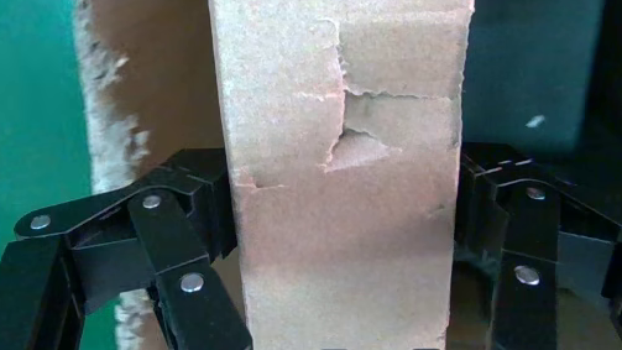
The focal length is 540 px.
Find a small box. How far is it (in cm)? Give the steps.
Pixel: (346, 114)
Edge pixels: (222, 117), (460, 93)
Span in the image = sqrt((460 - 222)**2 + (117 - 93)**2) = 239 px
Physical span ~ 5.5 cm
Distance = focal length * physical span / span in the image = 540 * 5.5 / 239 = 12.4 cm
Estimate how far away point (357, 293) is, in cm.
14.4
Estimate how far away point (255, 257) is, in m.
0.140
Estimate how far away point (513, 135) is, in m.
0.401
